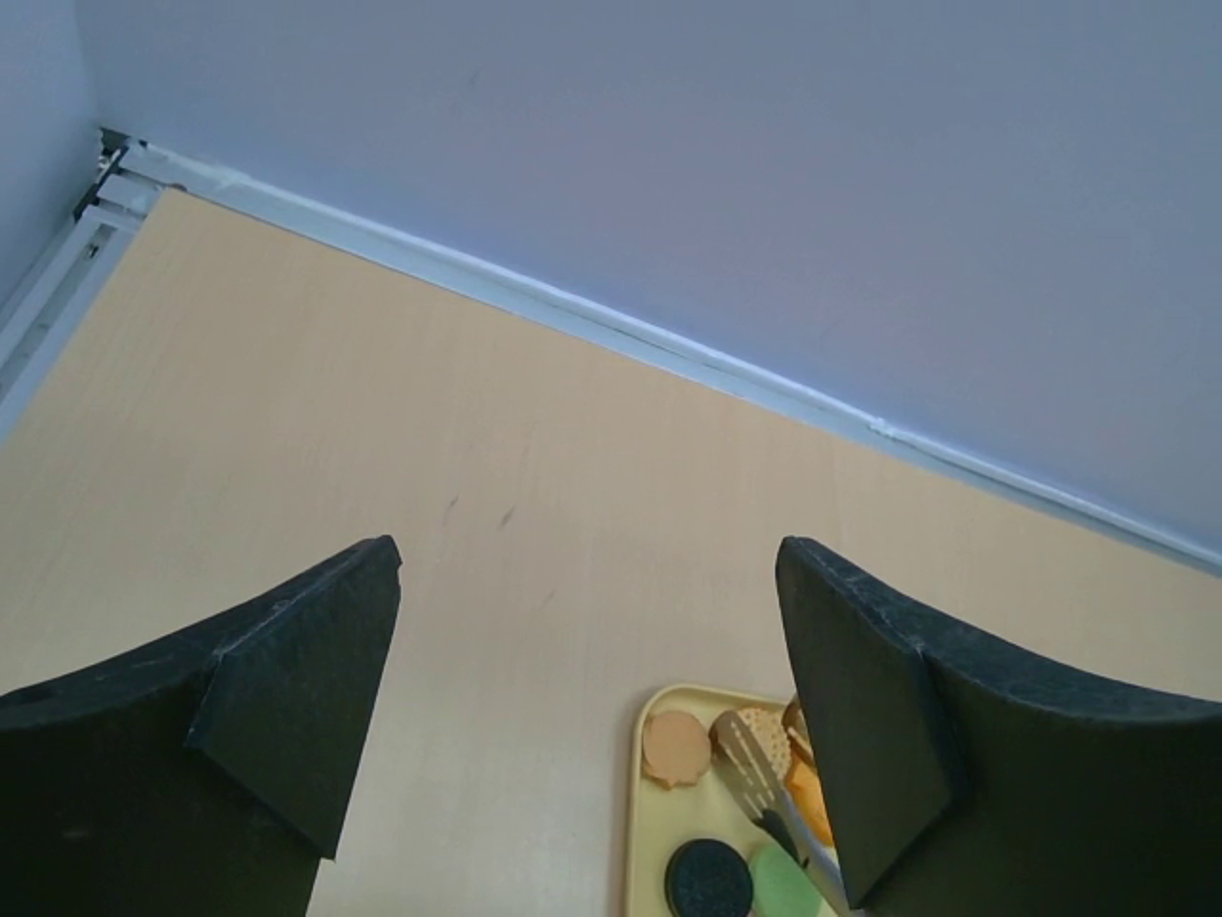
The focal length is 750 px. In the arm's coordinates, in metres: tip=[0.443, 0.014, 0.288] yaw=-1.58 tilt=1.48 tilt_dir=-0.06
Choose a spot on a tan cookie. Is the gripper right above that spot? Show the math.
Tan cookie: pixel (673, 747)
Where the gripper would land: (375, 785)
Gap right in the image ≈ 0.157 m
Gap up in the image ≈ 0.029 m
Image right, in the arm's axes = (cos(yaw), sin(yaw)) = (cos(-1.58), sin(-1.58)) = (-0.009, -1.000)
Image up, in the arm's axes = (-sin(yaw), cos(yaw)) = (1.000, -0.009)
Move = gap right · image right + gap up · image up = 0.157 · (-0.009, -1.000) + 0.029 · (1.000, -0.009) = (0.028, -0.157) m
Target = tip + move = (0.443, 0.014) + (0.028, -0.157) = (0.471, -0.143) m
Distance to move = √(0.028² + (-0.157)²) = 0.159 m
Lined up (within 0.02 m)? 0.159 ≥ 0.02, so no
